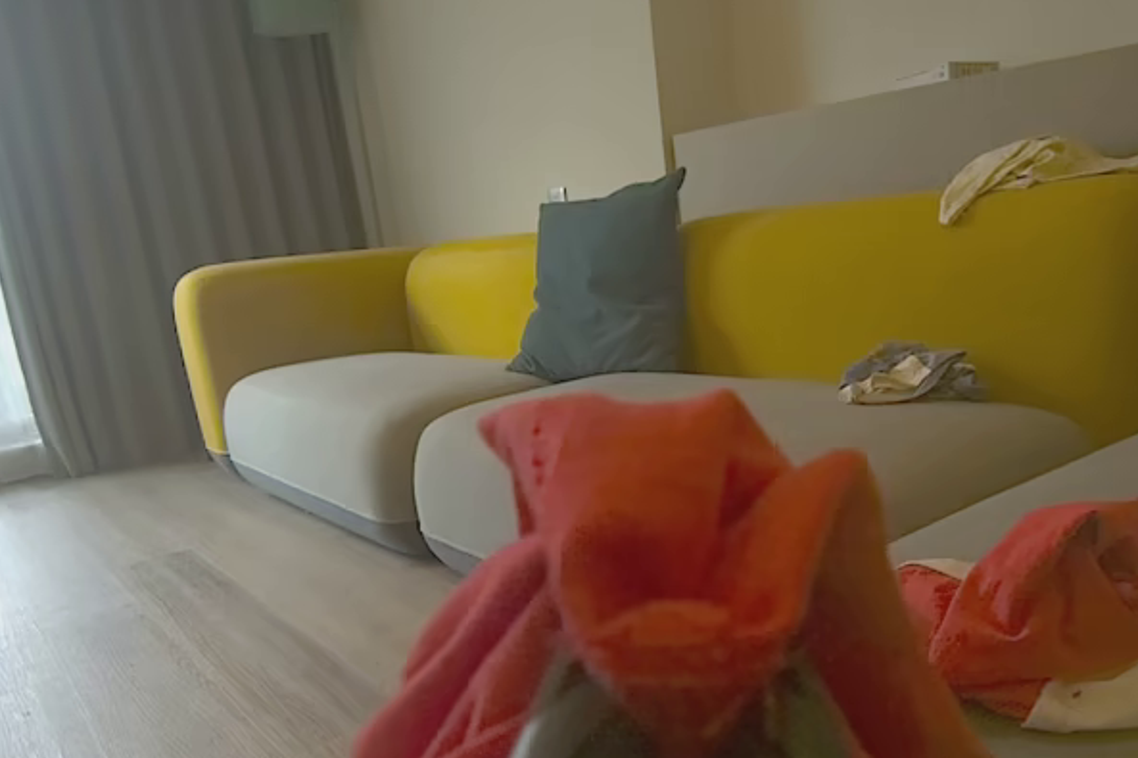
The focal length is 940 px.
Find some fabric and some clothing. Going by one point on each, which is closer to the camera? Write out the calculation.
Fabric: at (154, 119), depth ≈ 299.2 cm
Clothing: at (1067, 647), depth ≈ 51.8 cm
Comparison: 51.8 < 299.2
Answer: clothing
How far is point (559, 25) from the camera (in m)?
2.397
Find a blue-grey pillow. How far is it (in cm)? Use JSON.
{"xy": [607, 325], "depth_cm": 184.2}
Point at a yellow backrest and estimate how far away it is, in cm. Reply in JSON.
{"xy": [1067, 283], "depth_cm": 128.7}
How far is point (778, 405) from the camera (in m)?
1.377
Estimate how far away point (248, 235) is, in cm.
320.8
